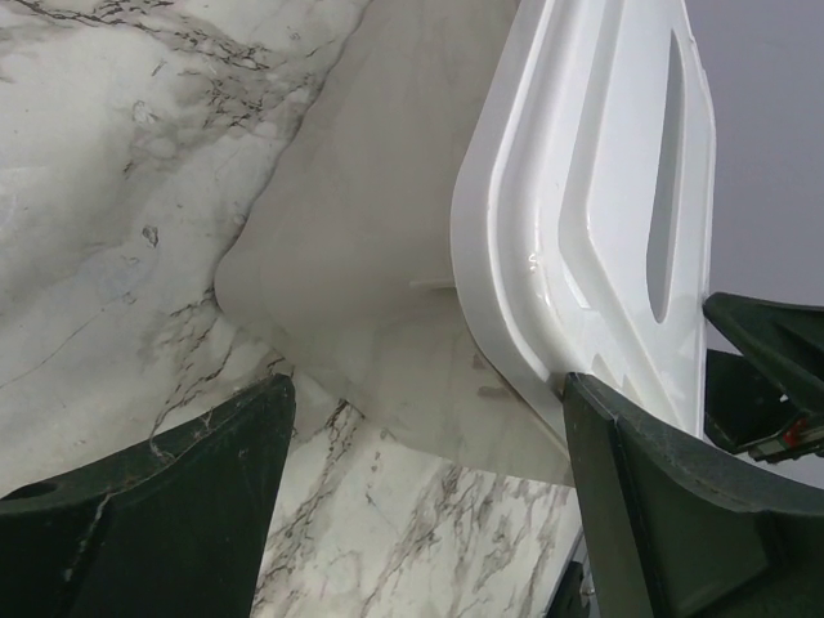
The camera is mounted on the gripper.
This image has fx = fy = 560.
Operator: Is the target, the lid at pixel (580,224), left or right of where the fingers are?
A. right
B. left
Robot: A. right
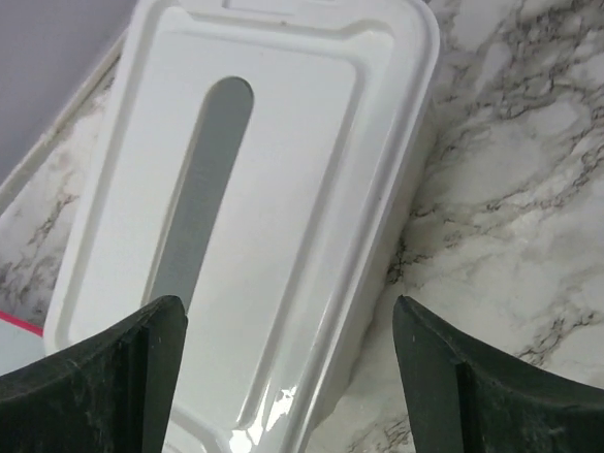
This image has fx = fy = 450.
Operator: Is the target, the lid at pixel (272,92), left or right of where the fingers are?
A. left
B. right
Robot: A. left
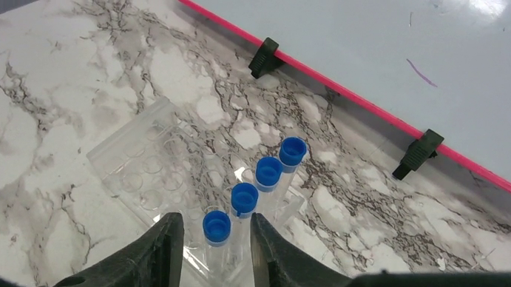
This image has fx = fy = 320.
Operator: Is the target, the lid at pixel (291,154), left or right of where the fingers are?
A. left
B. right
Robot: B. right
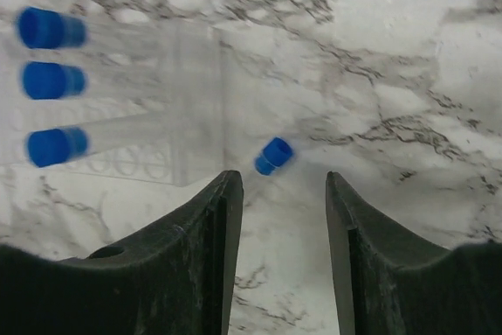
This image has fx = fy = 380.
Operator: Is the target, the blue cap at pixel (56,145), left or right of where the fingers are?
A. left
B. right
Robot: A. left
